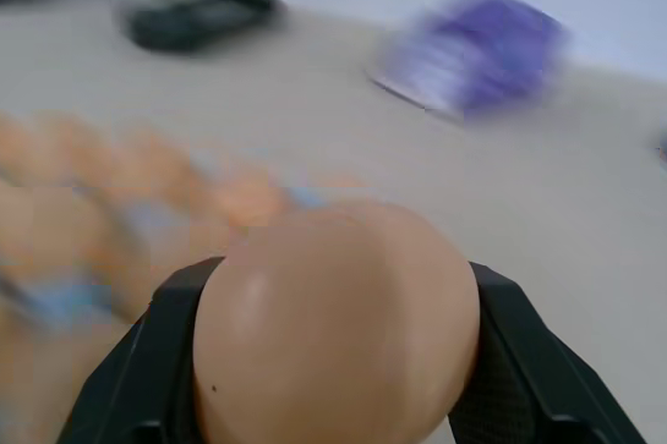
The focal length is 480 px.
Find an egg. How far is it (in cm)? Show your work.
Pixel: (335, 338)
Edges: (195, 353), (477, 334)
Size in pixels = sqrt((477 - 195)**2 + (353 - 334)**2) = 283 px
True size ~ 3.9 cm
Depth = focal length * true size / size in pixels = 480 * 3.9 / 283 = 6.6 cm
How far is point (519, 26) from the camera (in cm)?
40.4
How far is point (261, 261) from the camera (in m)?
0.070
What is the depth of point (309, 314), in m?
0.065
